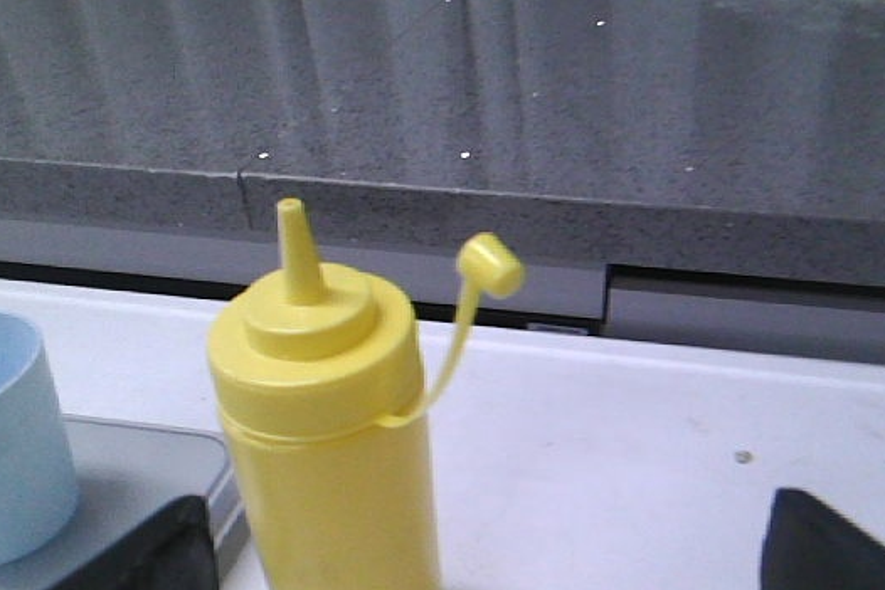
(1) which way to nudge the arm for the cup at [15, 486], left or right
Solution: left
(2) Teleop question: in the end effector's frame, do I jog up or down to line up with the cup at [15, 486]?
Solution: down
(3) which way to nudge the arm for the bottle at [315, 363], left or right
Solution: left
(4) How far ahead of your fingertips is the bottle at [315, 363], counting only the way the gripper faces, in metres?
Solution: approx. 0.113 m
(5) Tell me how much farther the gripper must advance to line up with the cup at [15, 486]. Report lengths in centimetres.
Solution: approx. 17.2 cm
